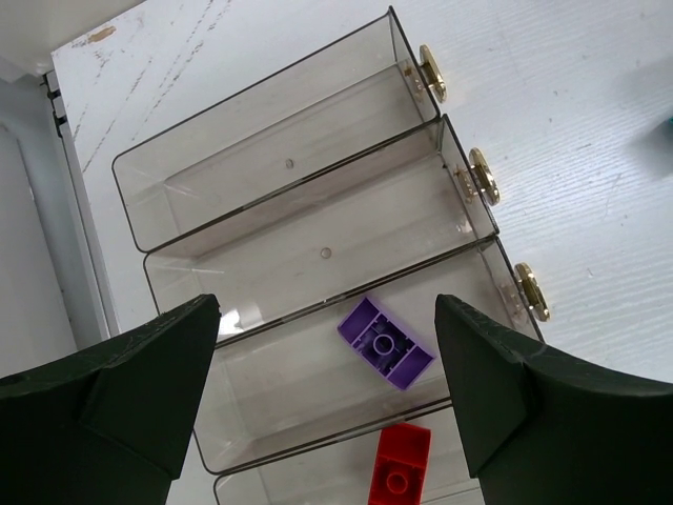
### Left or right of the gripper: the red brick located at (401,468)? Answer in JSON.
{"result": "right"}

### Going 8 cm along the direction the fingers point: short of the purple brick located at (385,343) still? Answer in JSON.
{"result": false}

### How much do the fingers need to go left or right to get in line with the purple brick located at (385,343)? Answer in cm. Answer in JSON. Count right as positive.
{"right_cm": 3.6}

